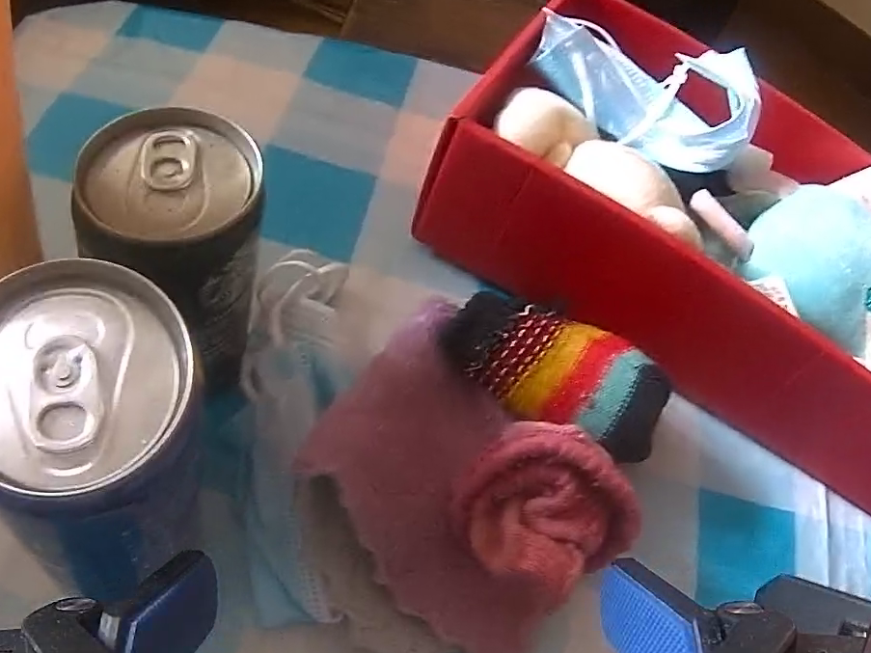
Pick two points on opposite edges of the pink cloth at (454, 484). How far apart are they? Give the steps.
True size ≈ 9.5 cm
Endpoints: (353, 386), (564, 591)
Size in the image = √((564 − 353)² + (591 − 386)²) = 294 px
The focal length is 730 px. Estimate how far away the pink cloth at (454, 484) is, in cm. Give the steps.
Distance from the camera = focal length × true size / size in the image = 730 × 9.5 / 294 = 23.6 cm
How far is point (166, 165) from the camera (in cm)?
18.6
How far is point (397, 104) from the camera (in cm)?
35.6
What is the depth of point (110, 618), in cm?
9.5
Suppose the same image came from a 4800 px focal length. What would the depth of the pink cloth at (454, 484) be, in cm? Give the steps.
Distance from the camera = focal length × true size / size in the image = 4800 × 9.5 / 294 = 155.1 cm
